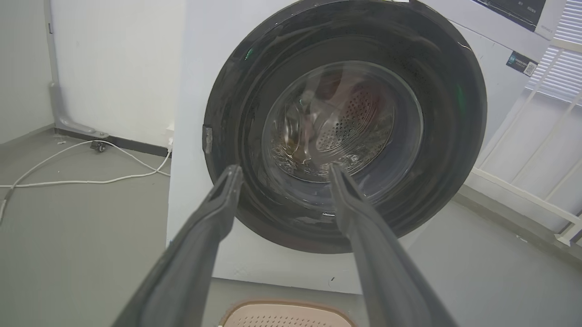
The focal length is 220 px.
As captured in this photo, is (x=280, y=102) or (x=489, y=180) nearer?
(x=280, y=102)

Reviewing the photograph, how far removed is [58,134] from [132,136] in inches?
13.65

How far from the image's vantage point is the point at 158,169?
1000 mm

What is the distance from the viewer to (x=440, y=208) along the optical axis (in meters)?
0.464

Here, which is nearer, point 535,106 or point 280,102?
point 280,102

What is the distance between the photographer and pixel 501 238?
1213 millimetres

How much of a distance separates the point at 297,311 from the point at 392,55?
551mm

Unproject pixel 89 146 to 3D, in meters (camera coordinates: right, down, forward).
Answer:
(-0.934, -0.045, 1.003)

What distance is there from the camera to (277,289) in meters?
0.660

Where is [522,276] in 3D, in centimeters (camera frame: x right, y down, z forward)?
(108.2, 56.2, 96.6)

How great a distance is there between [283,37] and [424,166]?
36.5 cm

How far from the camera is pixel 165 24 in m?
0.804

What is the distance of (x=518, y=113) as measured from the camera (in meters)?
1.230

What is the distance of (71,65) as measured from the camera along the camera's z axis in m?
0.872

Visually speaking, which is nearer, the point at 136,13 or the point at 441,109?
the point at 441,109

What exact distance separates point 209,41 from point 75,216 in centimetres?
74.9

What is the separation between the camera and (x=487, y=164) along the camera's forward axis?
1.409 m
